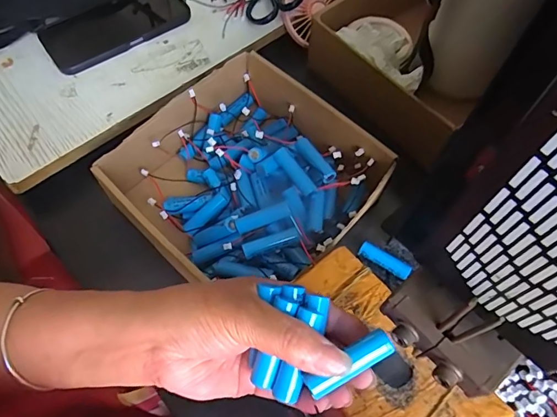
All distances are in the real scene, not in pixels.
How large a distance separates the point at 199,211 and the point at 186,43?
217 millimetres

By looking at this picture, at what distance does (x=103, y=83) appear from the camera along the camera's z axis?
18.55 inches

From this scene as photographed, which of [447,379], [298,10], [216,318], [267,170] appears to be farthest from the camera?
[298,10]

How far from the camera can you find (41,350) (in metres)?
0.253

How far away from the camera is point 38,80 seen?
478 mm

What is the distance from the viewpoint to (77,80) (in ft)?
1.560

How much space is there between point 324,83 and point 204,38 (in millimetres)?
152

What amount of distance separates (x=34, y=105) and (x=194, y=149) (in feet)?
0.586

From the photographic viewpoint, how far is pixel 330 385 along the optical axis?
22.3 cm

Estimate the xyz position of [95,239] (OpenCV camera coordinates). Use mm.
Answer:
(-210, 35, 496)

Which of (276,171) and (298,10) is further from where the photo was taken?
(298,10)

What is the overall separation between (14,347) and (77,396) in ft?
0.498

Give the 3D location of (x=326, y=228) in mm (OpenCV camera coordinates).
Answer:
(42, 17, 389)

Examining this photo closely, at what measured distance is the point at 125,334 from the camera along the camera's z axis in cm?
23.3

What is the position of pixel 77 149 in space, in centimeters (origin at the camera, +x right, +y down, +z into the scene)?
(-20.4, -6.0, 43.7)

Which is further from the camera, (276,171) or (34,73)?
(34,73)

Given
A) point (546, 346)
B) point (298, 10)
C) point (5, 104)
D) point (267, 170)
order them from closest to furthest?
point (546, 346) < point (267, 170) < point (5, 104) < point (298, 10)

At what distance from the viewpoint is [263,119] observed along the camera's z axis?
1.620 feet

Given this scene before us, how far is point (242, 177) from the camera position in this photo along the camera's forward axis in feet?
1.359

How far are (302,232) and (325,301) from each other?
0.130m

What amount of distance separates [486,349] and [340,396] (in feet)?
0.238

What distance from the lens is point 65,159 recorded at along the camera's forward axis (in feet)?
1.419

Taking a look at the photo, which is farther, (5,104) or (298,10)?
(298,10)
